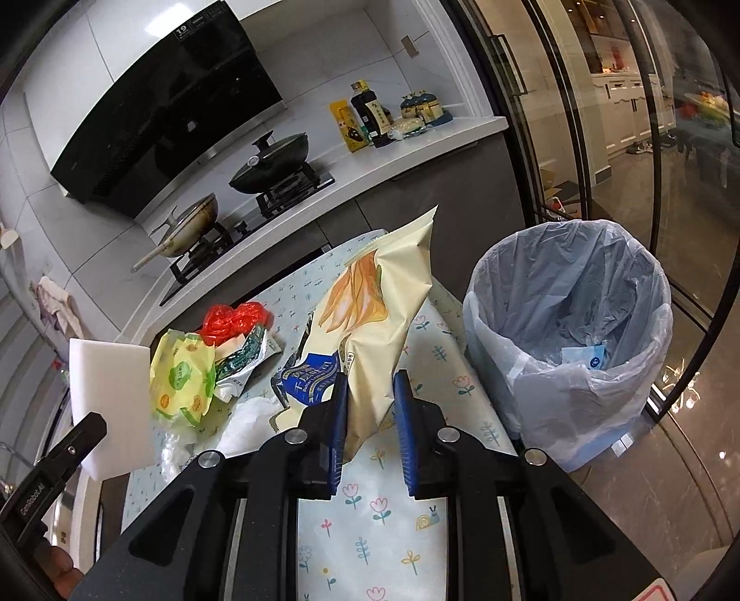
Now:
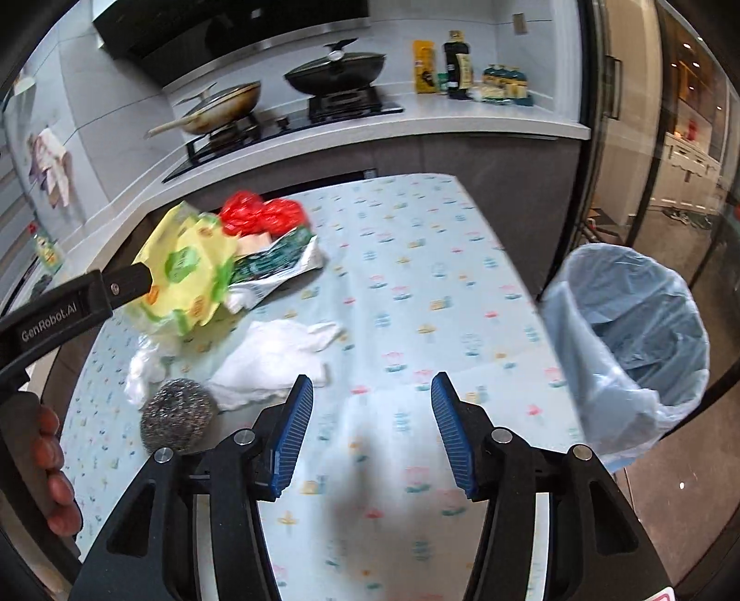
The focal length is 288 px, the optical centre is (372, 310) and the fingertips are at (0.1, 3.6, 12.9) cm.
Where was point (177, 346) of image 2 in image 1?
[194, 435]
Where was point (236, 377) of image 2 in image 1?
[229, 446]
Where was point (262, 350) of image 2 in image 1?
[242, 423]
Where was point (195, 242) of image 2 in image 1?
[186, 357]
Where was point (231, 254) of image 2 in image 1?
[213, 359]
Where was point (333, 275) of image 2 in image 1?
[290, 354]
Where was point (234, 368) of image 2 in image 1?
[227, 440]
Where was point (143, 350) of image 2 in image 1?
[169, 442]
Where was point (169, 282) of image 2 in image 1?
[174, 390]
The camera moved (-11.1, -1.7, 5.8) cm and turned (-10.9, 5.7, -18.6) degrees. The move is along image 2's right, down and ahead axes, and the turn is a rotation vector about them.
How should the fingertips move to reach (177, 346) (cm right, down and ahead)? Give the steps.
Same point in image 1: (194, 435)
Lens distortion: too large to triangulate
Depth ≈ 26.6 cm
Right of the camera ≈ -21.7 cm
Down from the camera ≈ 4.0 cm
From the fingertips = (right, down, depth) - fingertips = (-21.7, 4.0, 26.6) - (0.1, 3.6, 12.9) = (-21.8, 0.4, 13.7) cm
Between the fingers? no
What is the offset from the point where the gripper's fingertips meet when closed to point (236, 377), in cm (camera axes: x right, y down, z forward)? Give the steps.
Same point in image 1: (229, 446)
Lens distortion: too large to triangulate
Depth ≈ 22.2 cm
Right of the camera ≈ -11.6 cm
Down from the camera ≈ 5.7 cm
From the fingertips = (right, down, depth) - fingertips = (-11.6, 5.7, 22.2) - (0.1, 3.6, 12.9) = (-11.7, 2.1, 9.3) cm
Between the fingers? no
